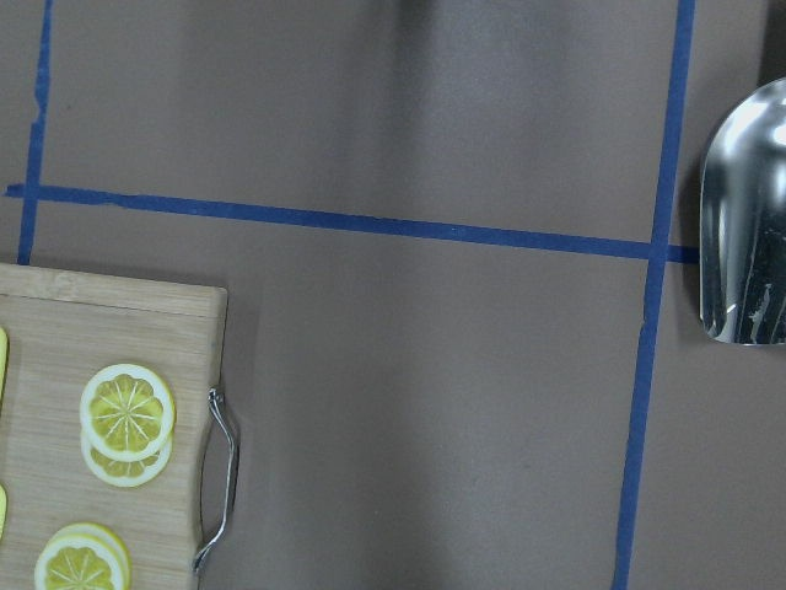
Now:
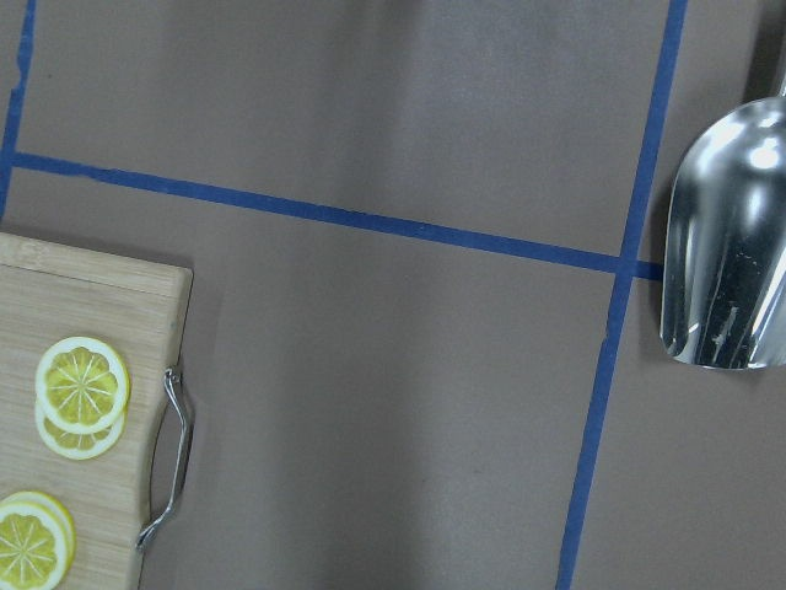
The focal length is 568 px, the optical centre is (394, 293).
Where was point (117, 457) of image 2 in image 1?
[166, 482]
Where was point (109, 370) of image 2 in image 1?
[154, 395]
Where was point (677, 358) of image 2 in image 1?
[717, 338]
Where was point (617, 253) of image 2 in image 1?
[648, 240]
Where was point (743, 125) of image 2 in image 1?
[765, 105]
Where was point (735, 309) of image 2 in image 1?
[768, 285]
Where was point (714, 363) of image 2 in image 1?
[753, 340]
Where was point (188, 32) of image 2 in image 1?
[205, 54]
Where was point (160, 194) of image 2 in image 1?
[189, 216]
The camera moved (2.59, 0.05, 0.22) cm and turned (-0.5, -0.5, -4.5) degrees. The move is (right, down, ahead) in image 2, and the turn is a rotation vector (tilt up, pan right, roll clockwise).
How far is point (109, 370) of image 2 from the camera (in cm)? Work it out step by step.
Match in image 1: (154, 395)
Lens distortion: small
Corrected for the turn = (154, 395) rotated by (0.5, 0.5, 4.5) degrees = (153, 371)
Shift in x = 153 − 109 = 44 px
Pixels from centre = 153 − 394 = -241 px
Depth = (focal length × move right − pixels from centre × move ahead) / shift = (568 × 2.59 − (-241) × 0.22) / 44 = (1471.12 − (-53.02)) / 44 = 1524.14 / 44 = 34.6 cm
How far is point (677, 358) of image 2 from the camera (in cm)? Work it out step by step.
Match in image 1: (717, 338)
Lens distortion: small
Corrected for the turn = (717, 338) rotated by (0.5, 0.5, 4.5) degrees = (719, 359)
Shift in x = 719 − 677 = 42 px
Pixels from centre = 719 − 394 = 325 px
Depth = (focal length × move right − pixels from centre × move ahead) / shift = (568 × 2.59 − 325 × 0.22) / 42 = (1471.12 − 71.5) / 42 = 1399.62 / 42 = 33.3 cm
